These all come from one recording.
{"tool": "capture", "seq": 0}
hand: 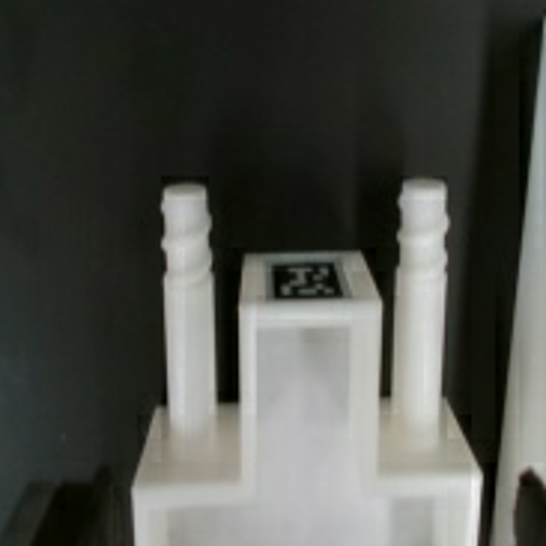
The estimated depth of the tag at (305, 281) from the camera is 5.5 inches.
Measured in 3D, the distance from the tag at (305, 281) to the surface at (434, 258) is 1.5 inches.
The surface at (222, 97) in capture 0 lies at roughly 5.8 inches from the camera.
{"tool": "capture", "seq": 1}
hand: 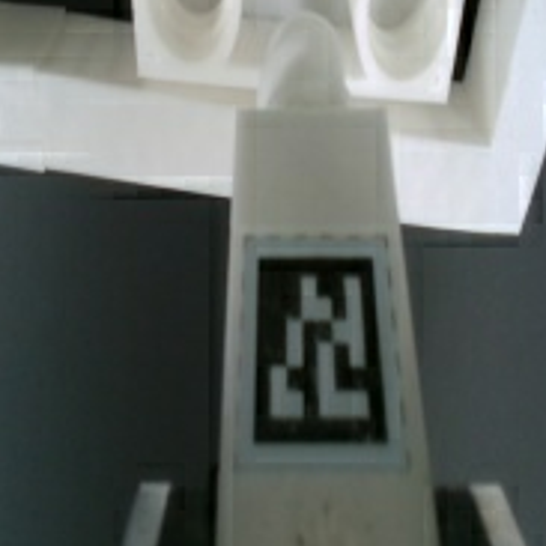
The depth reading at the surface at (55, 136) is 6.3 inches.
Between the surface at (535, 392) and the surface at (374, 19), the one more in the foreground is the surface at (374, 19).
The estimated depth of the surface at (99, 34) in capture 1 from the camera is 6.5 inches.
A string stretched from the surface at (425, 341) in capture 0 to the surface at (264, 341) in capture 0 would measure 2.0 inches.
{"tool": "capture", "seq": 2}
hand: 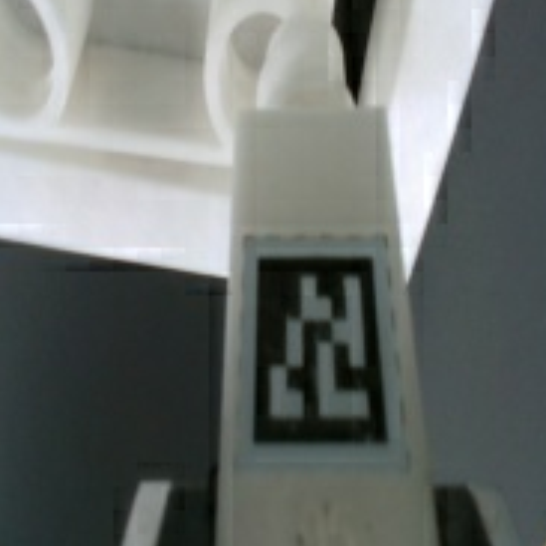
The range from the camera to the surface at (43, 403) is 9.2 inches.
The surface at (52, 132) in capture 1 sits 6.2 inches from the camera.
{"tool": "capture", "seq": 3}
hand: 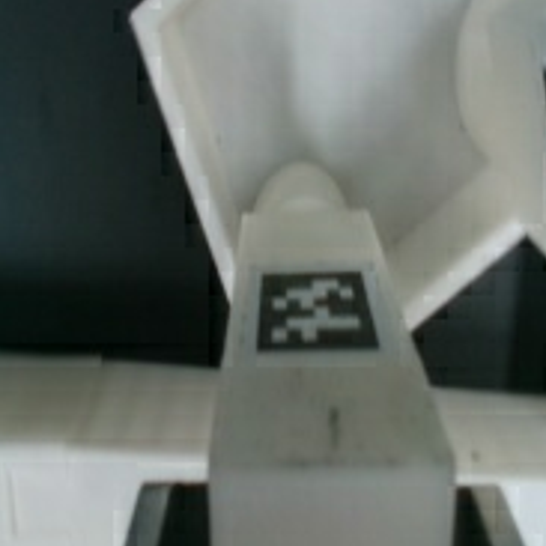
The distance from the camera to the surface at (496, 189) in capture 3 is 5.1 inches.
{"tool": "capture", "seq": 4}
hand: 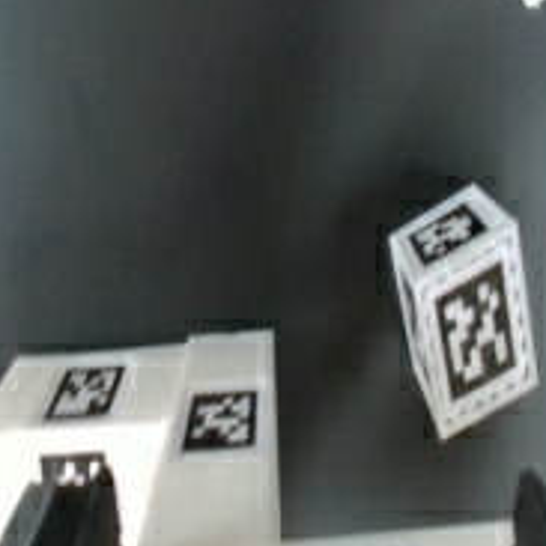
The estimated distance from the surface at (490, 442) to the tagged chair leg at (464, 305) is 2.3 inches.
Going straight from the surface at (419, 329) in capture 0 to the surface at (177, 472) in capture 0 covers 3.0 inches.
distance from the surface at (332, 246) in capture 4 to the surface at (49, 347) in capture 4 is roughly 4.0 inches
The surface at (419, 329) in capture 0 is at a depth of 5.5 inches.
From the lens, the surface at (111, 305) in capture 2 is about 8.1 inches away.
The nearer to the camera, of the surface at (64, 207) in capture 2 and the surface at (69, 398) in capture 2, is the surface at (64, 207) in capture 2.
